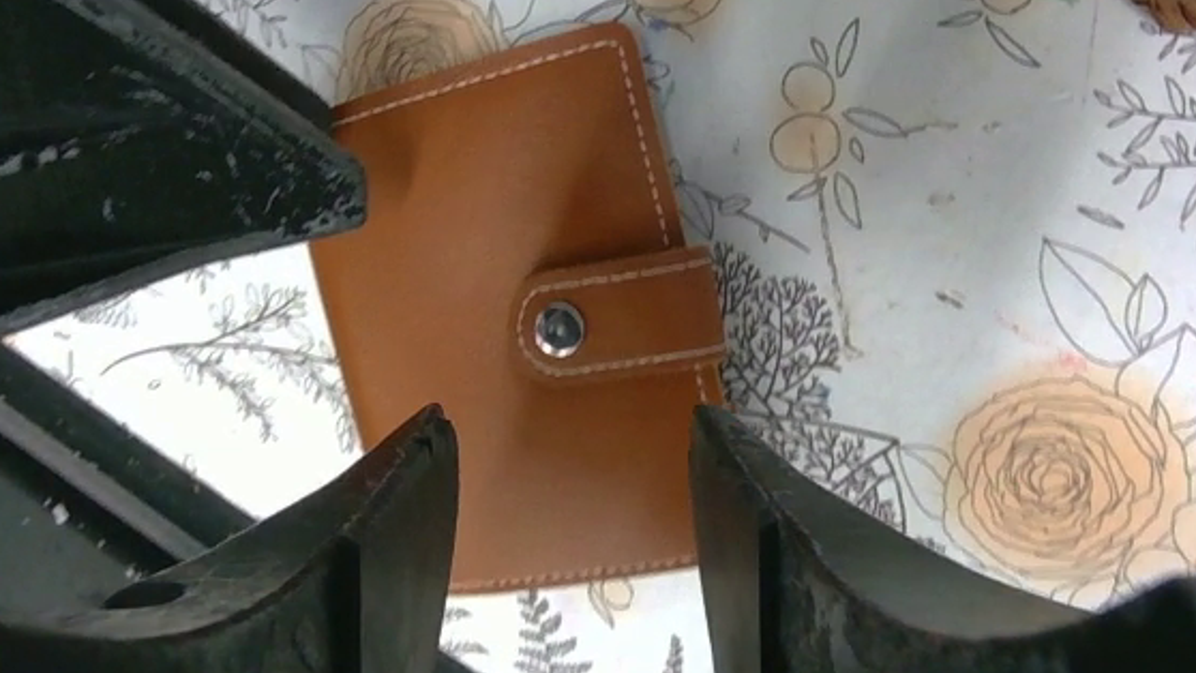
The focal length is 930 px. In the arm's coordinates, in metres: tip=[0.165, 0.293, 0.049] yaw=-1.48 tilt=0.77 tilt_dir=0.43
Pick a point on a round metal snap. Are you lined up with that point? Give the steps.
Round metal snap: at (558, 322)
Going straight down, the gripper lands at: (618, 389)
Gap right in the picture ≈ -0.010 m
Gap up in the picture ≈ 0.013 m
Picture right, in the arm's axes = (cos(yaw), sin(yaw)) = (cos(-1.48), sin(-1.48)) = (0.091, -0.996)
Picture up, in the arm's axes = (-sin(yaw), cos(yaw)) = (0.996, 0.091)
Move = gap right × picture right + gap up × picture up = -0.010 × (0.091, -0.996) + 0.013 × (0.996, 0.091) = (0.012, 0.011) m
Goal = tip + move = (0.165, 0.293) + (0.012, 0.011) = (0.177, 0.304) m
Distance to move = √(0.012² + 0.011²) = 0.016 m
Lined up (within 0.02 m)? 0.016 < 0.02, so yes
